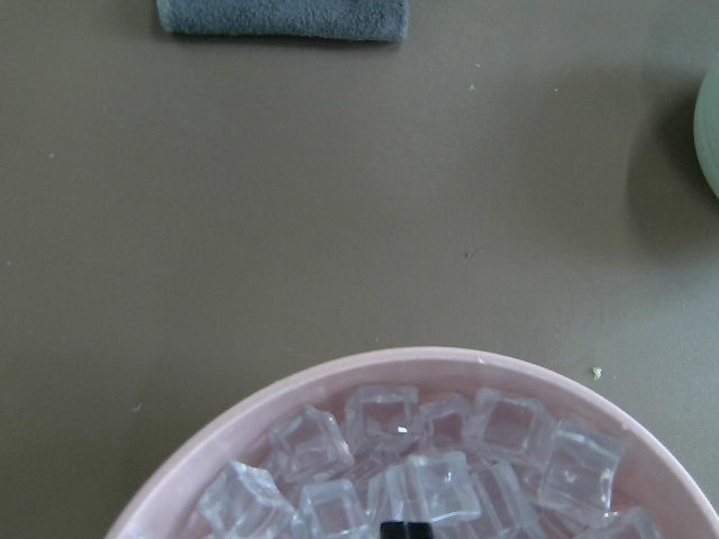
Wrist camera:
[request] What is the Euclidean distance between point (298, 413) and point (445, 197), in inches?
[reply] Roughly 6 in.
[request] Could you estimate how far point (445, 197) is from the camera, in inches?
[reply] Roughly 10 in.
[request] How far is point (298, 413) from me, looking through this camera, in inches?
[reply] Roughly 7 in.
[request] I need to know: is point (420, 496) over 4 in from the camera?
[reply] Yes.
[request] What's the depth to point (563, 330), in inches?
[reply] Roughly 10 in.
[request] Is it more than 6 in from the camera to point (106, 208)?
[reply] Yes.
